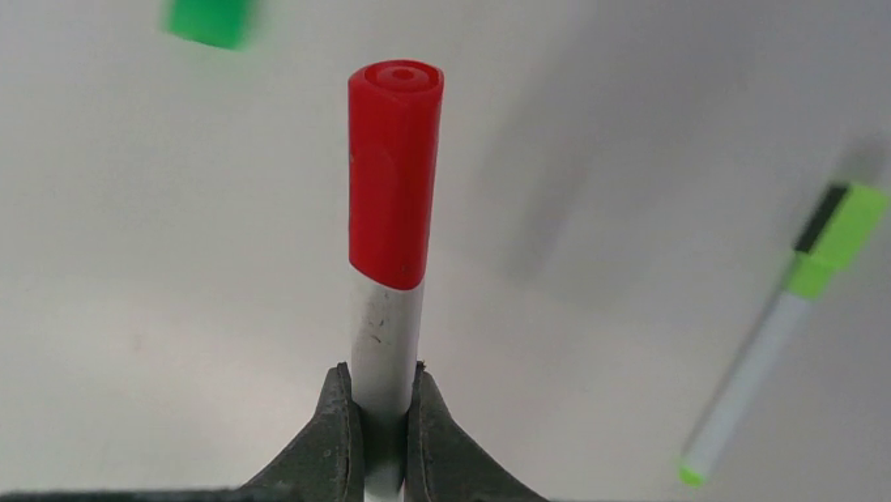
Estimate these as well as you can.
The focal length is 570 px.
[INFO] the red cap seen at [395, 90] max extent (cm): 3
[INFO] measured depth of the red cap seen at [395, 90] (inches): 3
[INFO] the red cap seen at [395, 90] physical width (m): 0.01
